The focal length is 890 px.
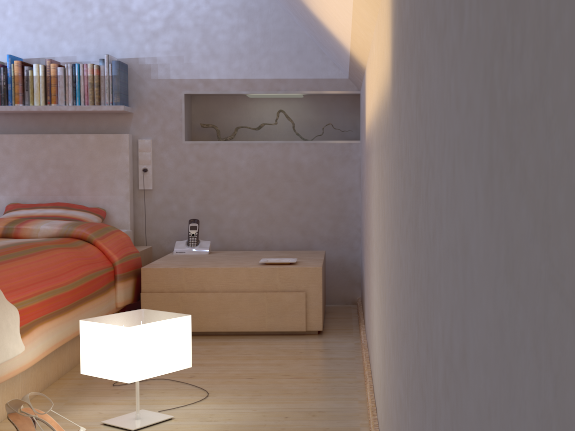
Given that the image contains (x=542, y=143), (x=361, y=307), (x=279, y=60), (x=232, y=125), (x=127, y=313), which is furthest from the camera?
(x=232, y=125)

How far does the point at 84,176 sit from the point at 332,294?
1562mm

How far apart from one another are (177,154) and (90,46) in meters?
0.79

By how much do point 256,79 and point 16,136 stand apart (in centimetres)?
139

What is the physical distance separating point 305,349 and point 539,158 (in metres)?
3.51

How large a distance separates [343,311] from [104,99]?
1.77m

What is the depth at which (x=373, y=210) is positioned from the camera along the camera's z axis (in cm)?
296

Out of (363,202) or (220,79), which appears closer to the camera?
(363,202)

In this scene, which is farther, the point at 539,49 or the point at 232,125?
the point at 232,125

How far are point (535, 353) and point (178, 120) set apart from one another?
4.80 meters

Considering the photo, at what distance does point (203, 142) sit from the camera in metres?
5.16

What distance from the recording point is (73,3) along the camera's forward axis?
16.9ft

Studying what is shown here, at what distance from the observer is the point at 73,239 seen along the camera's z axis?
4082 mm

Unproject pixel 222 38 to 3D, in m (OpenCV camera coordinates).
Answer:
(-0.37, -1.01, 5.12)

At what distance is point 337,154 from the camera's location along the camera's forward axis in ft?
16.8

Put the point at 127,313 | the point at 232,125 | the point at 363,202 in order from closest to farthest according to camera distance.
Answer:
the point at 127,313, the point at 363,202, the point at 232,125

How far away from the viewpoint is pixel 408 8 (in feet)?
4.45

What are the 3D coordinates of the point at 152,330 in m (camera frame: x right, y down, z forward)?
(-0.41, 0.35, 2.73)

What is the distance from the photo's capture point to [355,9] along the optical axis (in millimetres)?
2808

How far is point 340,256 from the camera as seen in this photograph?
5141mm

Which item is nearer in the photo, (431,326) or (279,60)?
(431,326)

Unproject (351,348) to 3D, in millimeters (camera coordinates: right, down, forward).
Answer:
(284, 588, 3911)

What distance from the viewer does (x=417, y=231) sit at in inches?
47.5
